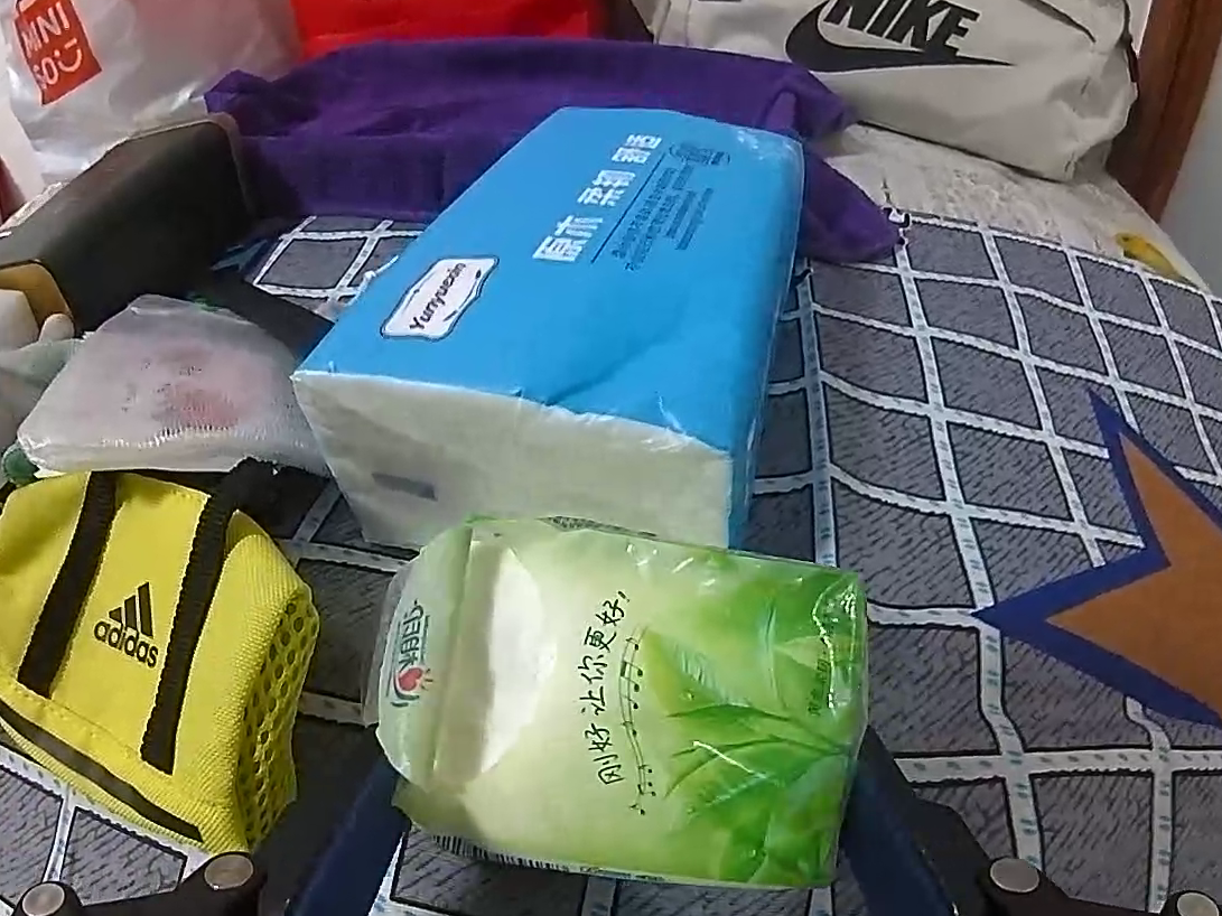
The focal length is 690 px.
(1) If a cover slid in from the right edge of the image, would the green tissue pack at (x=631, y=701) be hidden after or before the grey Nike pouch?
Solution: after
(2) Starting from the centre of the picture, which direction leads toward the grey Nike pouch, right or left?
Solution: right
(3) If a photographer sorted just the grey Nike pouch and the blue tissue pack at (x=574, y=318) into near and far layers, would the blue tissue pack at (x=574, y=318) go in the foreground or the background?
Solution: the foreground
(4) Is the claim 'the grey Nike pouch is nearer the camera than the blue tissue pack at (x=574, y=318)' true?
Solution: no
